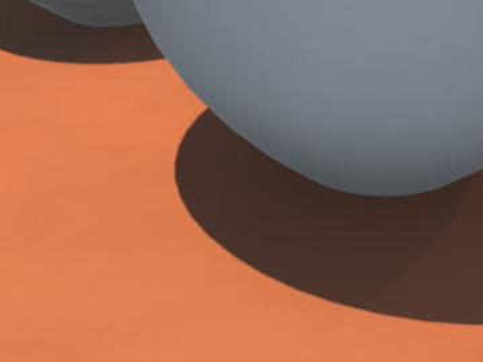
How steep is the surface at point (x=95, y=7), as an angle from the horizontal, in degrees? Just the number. 40
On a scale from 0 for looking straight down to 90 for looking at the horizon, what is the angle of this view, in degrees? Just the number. 60
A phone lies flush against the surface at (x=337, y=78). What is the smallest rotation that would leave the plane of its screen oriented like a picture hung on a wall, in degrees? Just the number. 16
